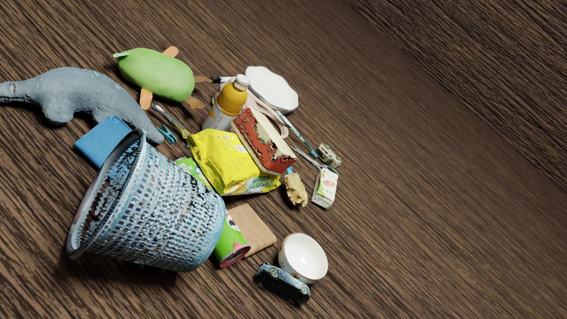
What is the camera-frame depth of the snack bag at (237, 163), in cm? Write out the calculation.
Edge pixels: (198, 131), (261, 193)
Real span across the line of sight ≈ 20.4 cm
Apparent span = √((261 - 198)² + (193 - 131)²) = 88 px
Focal length ≈ 410 px
Distance = focal length · real span / apparent span = 410 · 20.4 / 88 = 95.0 cm
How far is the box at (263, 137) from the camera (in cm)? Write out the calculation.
Edge pixels: (240, 112), (285, 170)
Real span across the line of sight ≈ 17.4 cm
Apparent span = √((285 - 240)² + (170 - 112)²) = 73 px
Distance = focal length · real span / apparent span = 410 · 17.4 / 73 = 97.7 cm
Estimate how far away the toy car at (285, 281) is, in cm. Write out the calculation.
Edge pixels: (256, 270), (309, 298)
Real span across the line of sight ≈ 12.1 cm
Apparent span = √((309 - 256)² + (298 - 270)²) = 60 px
Distance = focal length · real span / apparent span = 410 · 12.1 / 60 = 82.7 cm
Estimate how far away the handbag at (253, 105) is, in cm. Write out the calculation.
Edge pixels: (215, 93), (288, 130)
Real span across the line of sight ≈ 23.6 cm
Apparent span = √((288 - 215)² + (130 - 93)²) = 82 px
Distance = focal length · real span / apparent span = 410 · 23.6 / 82 = 118.0 cm
